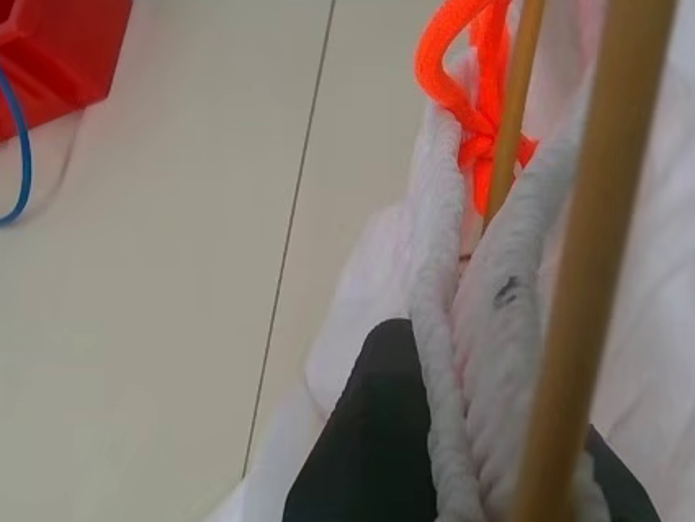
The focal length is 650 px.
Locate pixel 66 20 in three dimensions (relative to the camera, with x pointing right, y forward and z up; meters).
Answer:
(-0.191, 0.459, 0.163)

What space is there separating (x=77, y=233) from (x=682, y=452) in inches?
14.55

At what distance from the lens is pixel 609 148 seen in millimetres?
62

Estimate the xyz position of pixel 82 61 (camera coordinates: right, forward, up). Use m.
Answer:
(-0.182, 0.463, 0.137)

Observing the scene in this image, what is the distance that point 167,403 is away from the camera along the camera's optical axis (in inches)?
12.17

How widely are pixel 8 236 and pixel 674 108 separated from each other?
0.431 metres

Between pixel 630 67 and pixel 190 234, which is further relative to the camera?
pixel 190 234

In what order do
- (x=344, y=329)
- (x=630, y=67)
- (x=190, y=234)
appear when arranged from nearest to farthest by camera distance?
(x=630, y=67) < (x=344, y=329) < (x=190, y=234)

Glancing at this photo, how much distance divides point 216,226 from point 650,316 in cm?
22.7

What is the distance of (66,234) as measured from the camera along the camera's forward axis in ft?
1.405

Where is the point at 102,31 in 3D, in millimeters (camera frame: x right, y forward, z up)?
(-177, 488, 166)

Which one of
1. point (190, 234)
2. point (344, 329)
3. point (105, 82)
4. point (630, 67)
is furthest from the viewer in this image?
point (105, 82)

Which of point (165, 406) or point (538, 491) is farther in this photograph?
point (165, 406)

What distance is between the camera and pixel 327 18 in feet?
1.229

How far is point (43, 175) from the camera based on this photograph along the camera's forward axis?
0.478 meters

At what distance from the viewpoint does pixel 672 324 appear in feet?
0.617

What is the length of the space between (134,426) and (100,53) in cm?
29.3

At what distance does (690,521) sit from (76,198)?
40.4 cm

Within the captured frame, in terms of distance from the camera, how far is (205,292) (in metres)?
0.330

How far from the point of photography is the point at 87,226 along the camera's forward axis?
41.8 cm

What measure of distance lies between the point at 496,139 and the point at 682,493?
0.123m

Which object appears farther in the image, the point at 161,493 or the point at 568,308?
the point at 161,493

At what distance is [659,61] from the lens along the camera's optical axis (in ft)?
0.199
